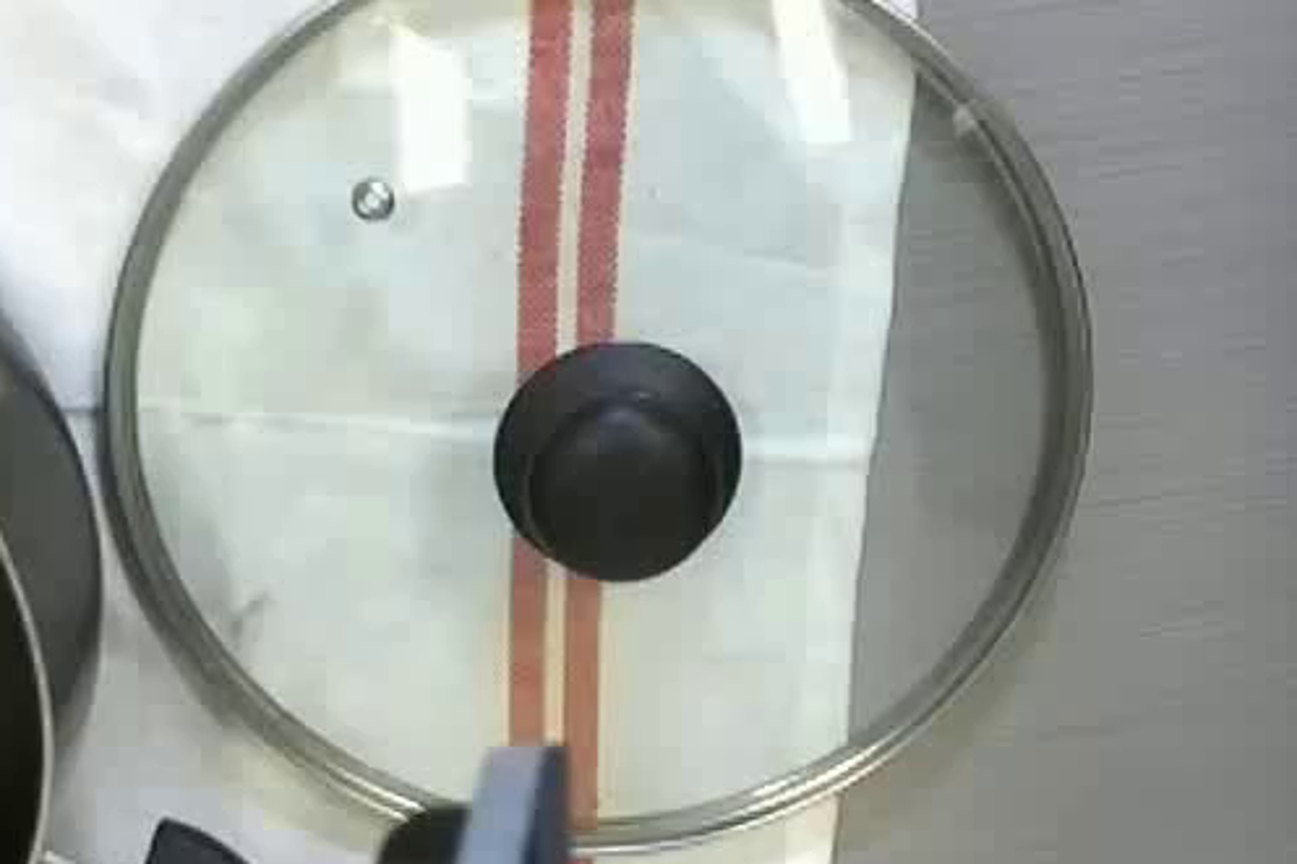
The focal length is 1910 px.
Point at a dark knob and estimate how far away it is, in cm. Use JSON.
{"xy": [611, 447], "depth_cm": 43.4}
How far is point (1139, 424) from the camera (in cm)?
50.2
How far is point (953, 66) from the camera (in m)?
0.456
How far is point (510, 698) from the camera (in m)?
0.516
